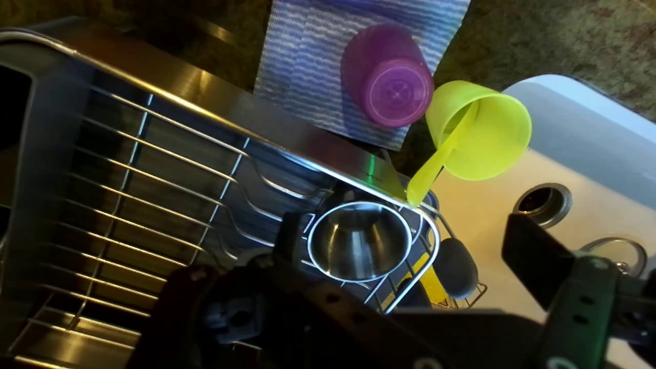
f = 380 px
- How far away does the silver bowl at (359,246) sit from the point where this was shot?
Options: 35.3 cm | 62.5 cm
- 35.3 cm
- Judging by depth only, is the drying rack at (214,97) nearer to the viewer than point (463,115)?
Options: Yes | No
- Yes
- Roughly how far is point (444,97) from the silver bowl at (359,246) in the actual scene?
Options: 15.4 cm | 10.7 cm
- 15.4 cm
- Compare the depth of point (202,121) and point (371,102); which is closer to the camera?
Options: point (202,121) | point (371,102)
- point (371,102)
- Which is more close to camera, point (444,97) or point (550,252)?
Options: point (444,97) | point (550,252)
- point (550,252)
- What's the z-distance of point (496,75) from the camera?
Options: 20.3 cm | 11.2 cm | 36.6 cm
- 36.6 cm
